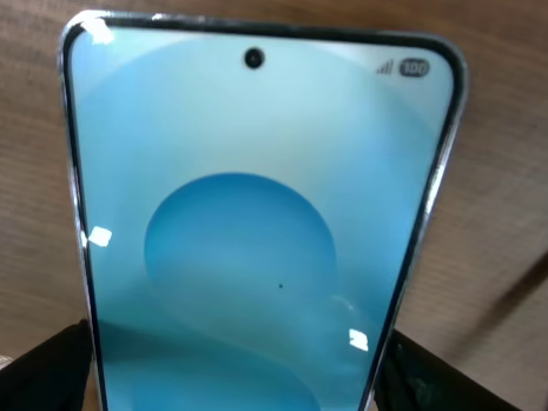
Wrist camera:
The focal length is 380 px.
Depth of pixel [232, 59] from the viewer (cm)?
6.0
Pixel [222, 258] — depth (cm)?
7.2
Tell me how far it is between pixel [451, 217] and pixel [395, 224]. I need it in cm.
2.0
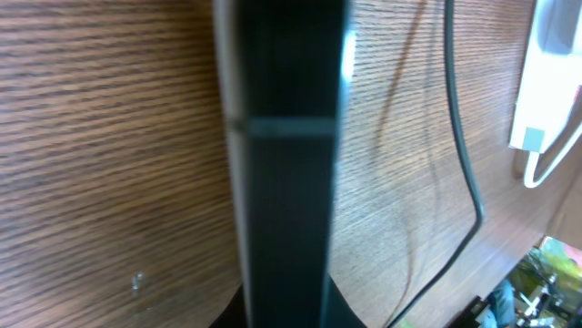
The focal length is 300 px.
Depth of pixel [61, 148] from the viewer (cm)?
7.1
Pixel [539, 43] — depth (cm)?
19.9
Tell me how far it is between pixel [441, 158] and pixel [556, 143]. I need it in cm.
30.3
